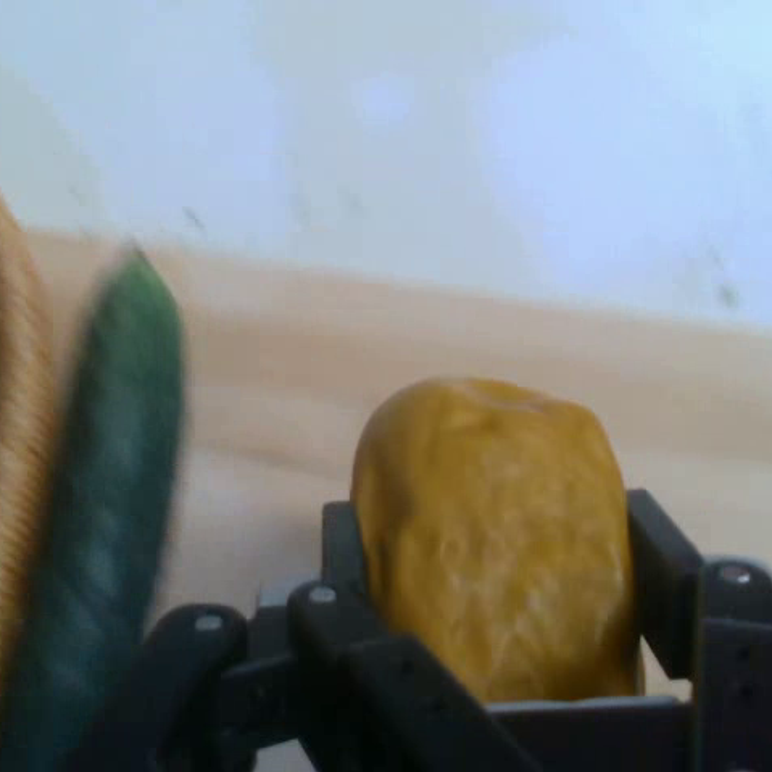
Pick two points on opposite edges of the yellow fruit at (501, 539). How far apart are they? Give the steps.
Physical span ≈ 4.3 cm
Edges: (367, 553), (628, 527)
Apparent span = sqrt((628 - 367)^2 + (553 - 527)^2) = 262 px
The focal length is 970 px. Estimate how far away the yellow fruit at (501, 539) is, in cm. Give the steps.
Depth = focal length * physical span / apparent span = 970 * 4.3 / 262 = 15.9 cm
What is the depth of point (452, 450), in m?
0.17
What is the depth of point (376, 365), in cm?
32.5
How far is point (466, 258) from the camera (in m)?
0.34
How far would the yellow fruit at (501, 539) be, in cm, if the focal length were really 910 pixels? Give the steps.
Depth = focal length * physical span / apparent span = 910 * 4.3 / 262 = 14.9 cm
